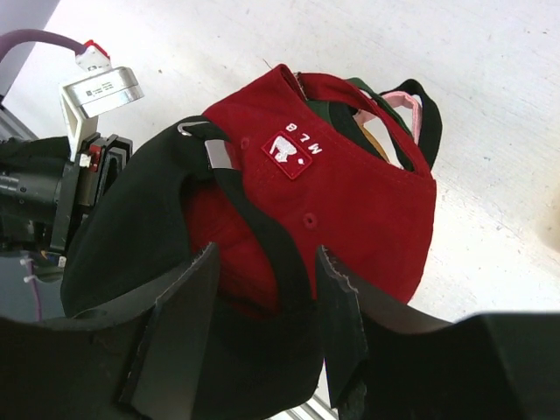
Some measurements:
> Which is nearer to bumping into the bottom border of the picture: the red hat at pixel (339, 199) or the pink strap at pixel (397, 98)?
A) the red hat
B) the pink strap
A
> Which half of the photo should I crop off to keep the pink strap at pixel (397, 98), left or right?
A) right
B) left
B
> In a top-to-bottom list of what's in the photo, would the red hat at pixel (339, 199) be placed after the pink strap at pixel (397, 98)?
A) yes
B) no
A
